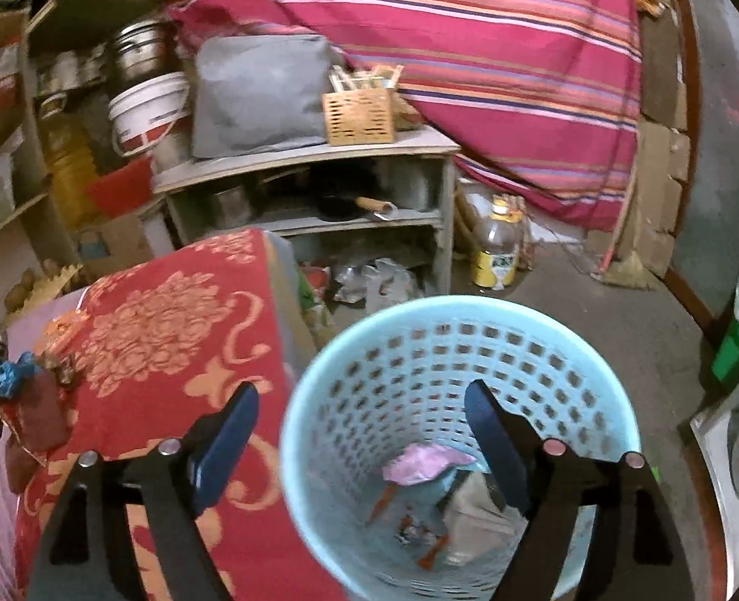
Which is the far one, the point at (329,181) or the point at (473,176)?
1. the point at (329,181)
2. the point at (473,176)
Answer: 2
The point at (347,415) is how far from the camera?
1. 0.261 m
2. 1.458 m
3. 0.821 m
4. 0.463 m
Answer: 1
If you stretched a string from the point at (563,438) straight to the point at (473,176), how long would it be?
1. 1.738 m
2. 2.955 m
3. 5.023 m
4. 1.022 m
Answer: 4
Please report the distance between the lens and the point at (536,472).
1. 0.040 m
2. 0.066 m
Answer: 2
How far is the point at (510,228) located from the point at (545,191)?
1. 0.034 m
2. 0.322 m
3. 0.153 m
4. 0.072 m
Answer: 2
